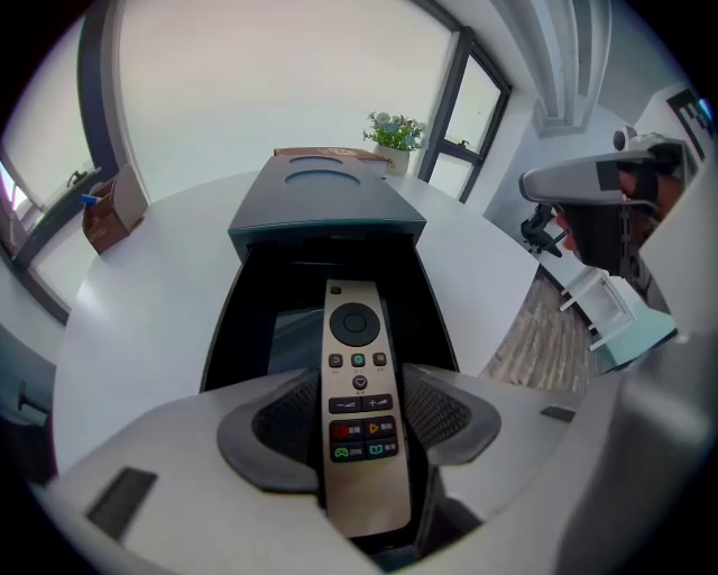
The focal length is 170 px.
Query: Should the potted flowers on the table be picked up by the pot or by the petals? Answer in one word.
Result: Pot
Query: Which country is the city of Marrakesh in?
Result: Morocco
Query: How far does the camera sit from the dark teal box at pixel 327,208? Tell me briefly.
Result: Somewhere near 4.6 inches.
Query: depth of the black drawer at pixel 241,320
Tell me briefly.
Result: Depth: 3.6 inches.
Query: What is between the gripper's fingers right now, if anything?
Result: A remote control
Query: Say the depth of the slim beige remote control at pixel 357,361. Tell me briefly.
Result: I'd say 3.8 inches.
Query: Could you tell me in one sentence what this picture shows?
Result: A gripper reaches over a white table toward a pale remote control at an open dark box, with a potted plant and windows in the background.
